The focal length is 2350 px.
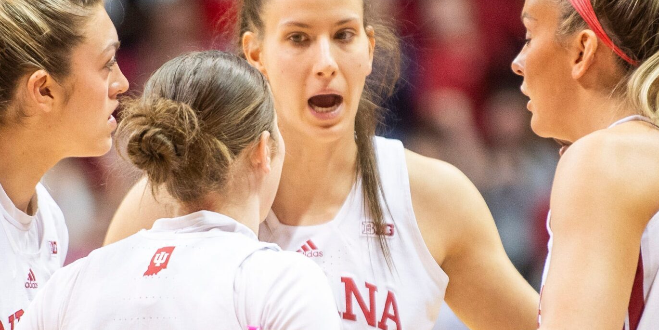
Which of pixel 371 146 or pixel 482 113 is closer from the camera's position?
pixel 371 146

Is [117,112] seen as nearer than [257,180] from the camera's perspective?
No

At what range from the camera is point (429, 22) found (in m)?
17.7

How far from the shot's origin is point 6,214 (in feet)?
19.1

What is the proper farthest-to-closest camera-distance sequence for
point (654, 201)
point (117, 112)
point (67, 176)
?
point (67, 176), point (117, 112), point (654, 201)

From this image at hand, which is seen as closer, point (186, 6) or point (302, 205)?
point (302, 205)

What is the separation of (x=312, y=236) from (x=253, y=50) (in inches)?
28.2

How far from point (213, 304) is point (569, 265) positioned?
0.69m

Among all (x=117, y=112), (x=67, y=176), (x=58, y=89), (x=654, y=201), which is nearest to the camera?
(x=654, y=201)

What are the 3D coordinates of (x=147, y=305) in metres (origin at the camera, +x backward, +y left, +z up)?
(-4.52, 0.35, -0.27)

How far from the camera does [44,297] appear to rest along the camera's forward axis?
4801 millimetres

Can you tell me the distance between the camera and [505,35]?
58.2 feet

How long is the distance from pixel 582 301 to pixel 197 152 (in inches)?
33.3

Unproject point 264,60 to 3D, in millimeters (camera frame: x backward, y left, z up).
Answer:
(-6879, 191, 305)

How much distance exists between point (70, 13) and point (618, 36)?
4.90 ft

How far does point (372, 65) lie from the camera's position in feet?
24.9

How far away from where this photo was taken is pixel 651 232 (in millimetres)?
4711

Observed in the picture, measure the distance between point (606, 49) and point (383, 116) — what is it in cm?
239

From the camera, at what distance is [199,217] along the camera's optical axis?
4768 millimetres

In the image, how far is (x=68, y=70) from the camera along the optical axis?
590cm

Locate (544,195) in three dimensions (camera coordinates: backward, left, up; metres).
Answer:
(-15.21, -1.39, -0.20)

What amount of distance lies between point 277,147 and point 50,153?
1091 millimetres

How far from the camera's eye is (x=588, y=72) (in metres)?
5.28
